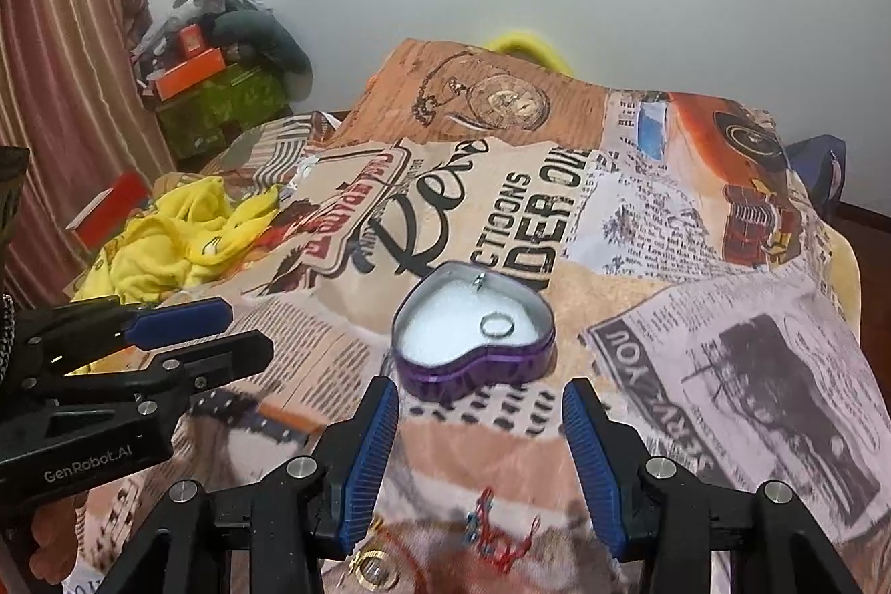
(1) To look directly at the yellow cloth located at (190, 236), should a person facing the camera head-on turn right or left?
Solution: Right.
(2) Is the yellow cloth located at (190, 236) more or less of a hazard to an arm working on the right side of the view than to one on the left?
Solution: Less.
